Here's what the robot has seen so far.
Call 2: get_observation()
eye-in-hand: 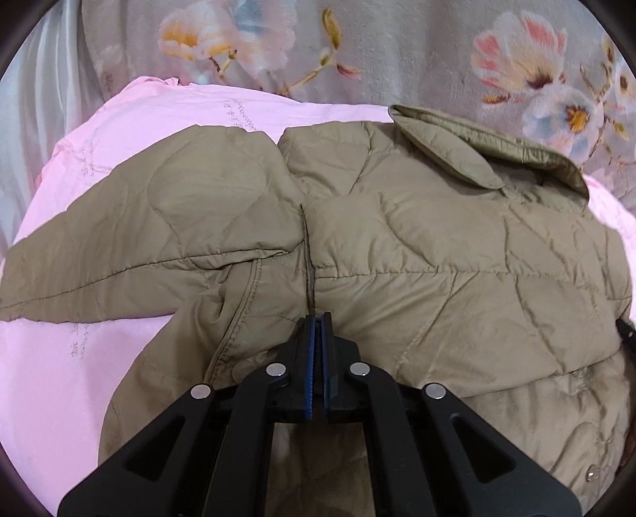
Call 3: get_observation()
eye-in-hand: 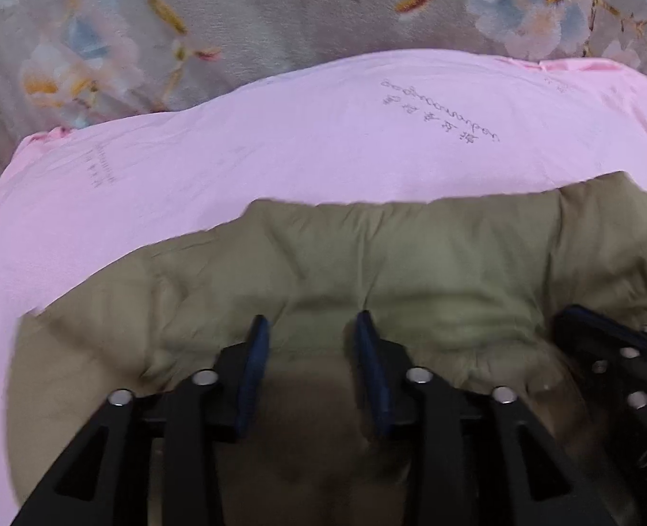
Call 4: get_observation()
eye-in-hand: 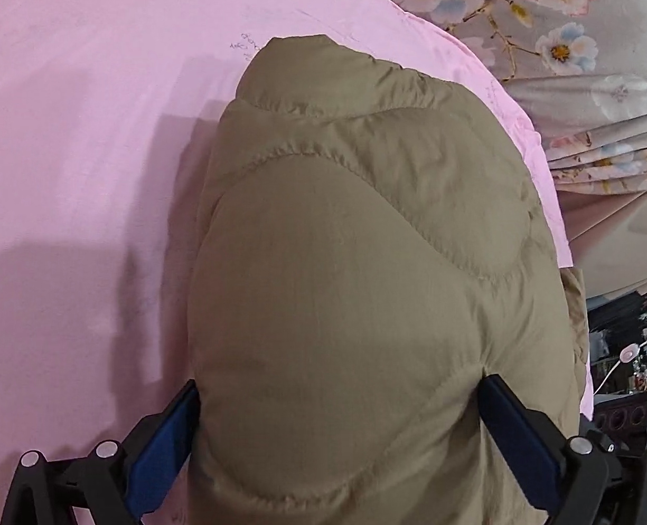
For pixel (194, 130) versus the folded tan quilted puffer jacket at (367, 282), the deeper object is pixel (194, 130).
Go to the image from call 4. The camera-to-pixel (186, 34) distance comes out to 18.8 centimetres.
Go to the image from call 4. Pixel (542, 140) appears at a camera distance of 75.0 centimetres.
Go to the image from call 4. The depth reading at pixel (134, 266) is 12.5 centimetres.
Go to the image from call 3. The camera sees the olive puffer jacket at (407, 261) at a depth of 13.0 centimetres.
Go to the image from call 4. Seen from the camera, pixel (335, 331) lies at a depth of 8.2 centimetres.
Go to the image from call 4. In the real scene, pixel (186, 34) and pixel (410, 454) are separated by 28.9 centimetres, point to point.
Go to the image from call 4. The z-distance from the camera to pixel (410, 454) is 8.2 centimetres.
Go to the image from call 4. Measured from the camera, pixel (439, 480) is 8.2 centimetres away.
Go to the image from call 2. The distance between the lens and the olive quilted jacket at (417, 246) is 13.3 centimetres.
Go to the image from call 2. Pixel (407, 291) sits 11.9 centimetres from the camera.
